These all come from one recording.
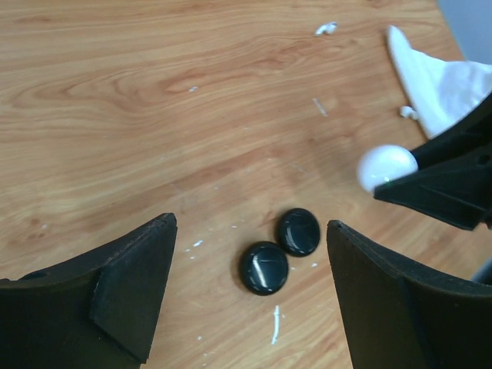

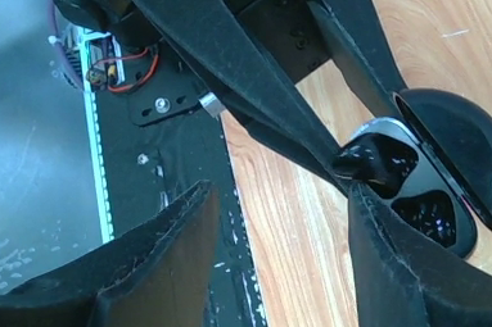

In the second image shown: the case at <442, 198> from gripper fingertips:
46 mm
